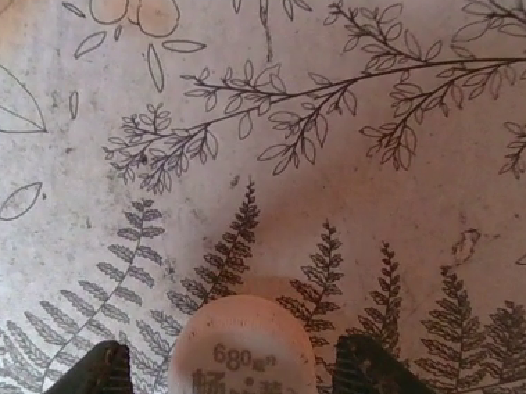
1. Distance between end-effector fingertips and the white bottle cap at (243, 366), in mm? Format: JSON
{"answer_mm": 2}
